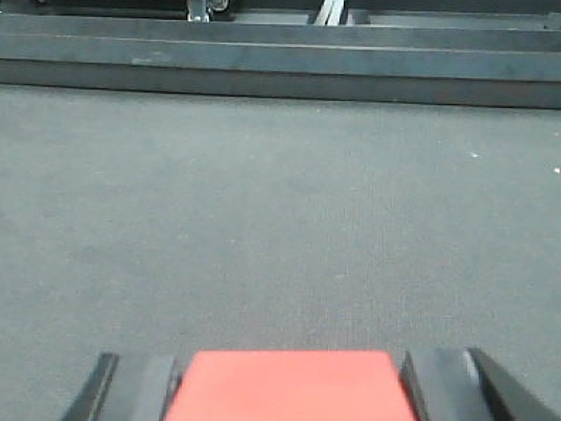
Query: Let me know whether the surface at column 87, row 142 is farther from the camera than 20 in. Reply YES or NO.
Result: YES
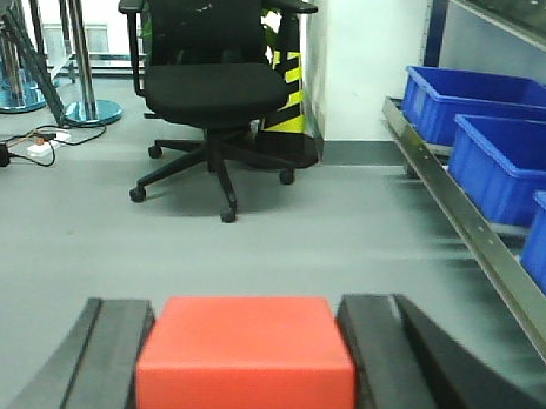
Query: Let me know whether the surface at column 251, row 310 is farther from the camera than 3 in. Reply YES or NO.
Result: YES
